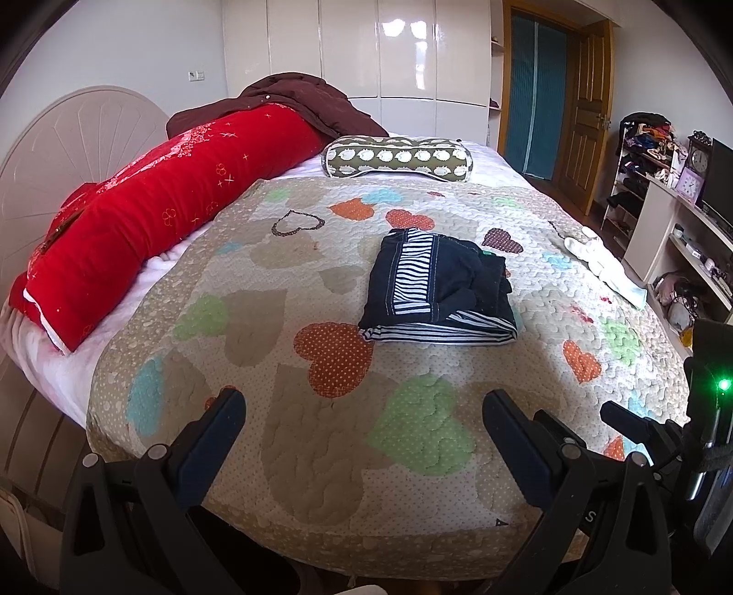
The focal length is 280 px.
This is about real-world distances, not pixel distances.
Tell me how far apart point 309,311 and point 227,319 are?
105mm

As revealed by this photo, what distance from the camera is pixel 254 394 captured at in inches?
9.58

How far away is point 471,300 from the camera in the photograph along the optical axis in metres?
0.260

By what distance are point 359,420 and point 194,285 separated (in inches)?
12.55

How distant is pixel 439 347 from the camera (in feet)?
0.918

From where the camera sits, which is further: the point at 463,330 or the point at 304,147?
the point at 304,147

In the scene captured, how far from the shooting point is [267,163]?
25.86 inches

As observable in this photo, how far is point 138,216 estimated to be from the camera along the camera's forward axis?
0.358m

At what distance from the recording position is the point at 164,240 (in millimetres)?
431

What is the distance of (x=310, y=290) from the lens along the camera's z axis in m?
0.353

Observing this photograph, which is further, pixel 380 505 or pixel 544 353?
pixel 544 353

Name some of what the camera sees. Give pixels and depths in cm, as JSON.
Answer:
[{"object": "dark maroon blanket", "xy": [298, 100], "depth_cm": 73.0}, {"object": "pants", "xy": [439, 288], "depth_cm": 28.2}, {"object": "green patterned pillow", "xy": [398, 158], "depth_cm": 65.6}, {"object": "heart-patterned quilt", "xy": [320, 412], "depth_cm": 23.2}, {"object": "long red bolster", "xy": [160, 201], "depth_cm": 39.8}]

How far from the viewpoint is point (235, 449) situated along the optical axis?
0.663 feet

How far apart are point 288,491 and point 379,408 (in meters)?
0.106

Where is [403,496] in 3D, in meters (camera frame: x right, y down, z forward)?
(0.030, 0.145, 0.180)

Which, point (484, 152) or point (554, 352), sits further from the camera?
point (484, 152)

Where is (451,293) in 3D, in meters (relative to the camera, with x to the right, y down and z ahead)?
(0.088, -0.016, 0.276)

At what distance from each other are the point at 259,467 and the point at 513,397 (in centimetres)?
23.4
